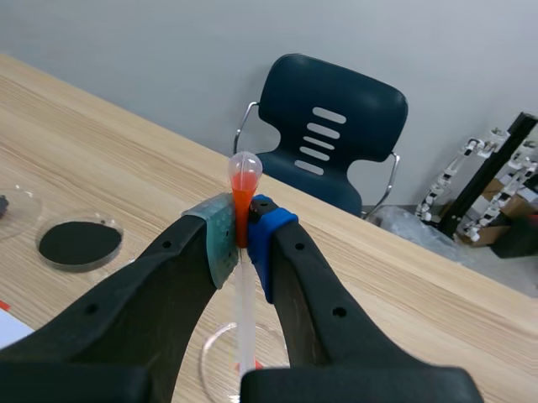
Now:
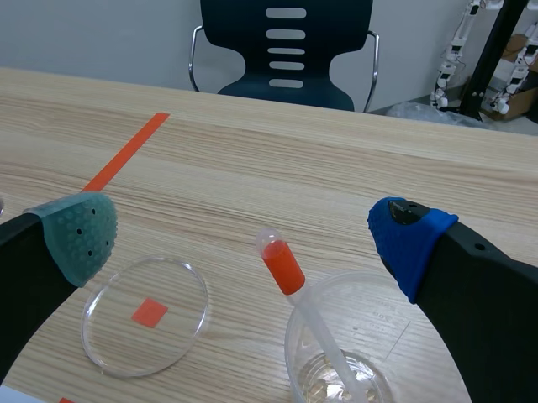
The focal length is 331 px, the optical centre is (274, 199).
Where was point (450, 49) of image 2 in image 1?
[442, 176]
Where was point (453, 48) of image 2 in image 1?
[445, 175]
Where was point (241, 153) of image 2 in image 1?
hidden
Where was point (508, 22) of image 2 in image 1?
[491, 170]
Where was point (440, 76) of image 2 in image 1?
[429, 194]
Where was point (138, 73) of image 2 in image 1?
[185, 119]
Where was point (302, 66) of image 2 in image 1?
[327, 158]
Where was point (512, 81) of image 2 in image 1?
[485, 216]
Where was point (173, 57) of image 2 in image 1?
[221, 116]
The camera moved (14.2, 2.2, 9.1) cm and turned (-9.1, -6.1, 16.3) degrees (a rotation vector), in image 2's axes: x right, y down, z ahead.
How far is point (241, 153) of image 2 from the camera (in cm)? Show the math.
In image 1: hidden, so can't triangulate
Estimated depth: about 37.2 cm
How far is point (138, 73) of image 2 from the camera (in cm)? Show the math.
In image 1: (185, 119)
Lens distortion: small
Corrected for the turn = (185, 119) rotated by (9.1, 6.1, -16.3) degrees = (192, 89)
Disparity in x = 192 - 138 = 54 px
Pixels from centre = 192 - 274 = -82 px
Depth = (focal length * move right - pixels from centre * move ahead) / disparity = (331 * 14.2 - (-82) * 9.1) / 54 = (4700.2 - (-746.2)) / 54 = 5446.4 / 54 = 100.9 cm
